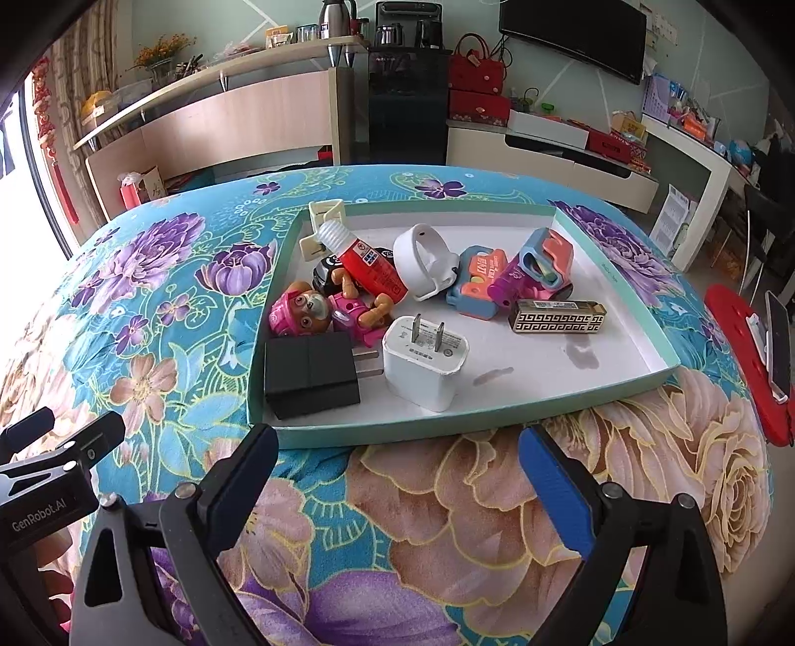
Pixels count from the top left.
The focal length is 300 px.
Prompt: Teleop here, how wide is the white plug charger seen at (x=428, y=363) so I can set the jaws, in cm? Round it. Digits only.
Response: 4

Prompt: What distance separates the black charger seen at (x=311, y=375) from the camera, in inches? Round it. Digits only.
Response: 6

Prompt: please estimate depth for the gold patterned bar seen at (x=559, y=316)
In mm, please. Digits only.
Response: 194

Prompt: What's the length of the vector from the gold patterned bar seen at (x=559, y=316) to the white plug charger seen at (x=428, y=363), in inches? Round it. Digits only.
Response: 5

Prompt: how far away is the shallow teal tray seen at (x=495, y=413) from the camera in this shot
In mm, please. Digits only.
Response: 143

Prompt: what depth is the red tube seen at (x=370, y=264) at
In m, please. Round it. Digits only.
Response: 0.20

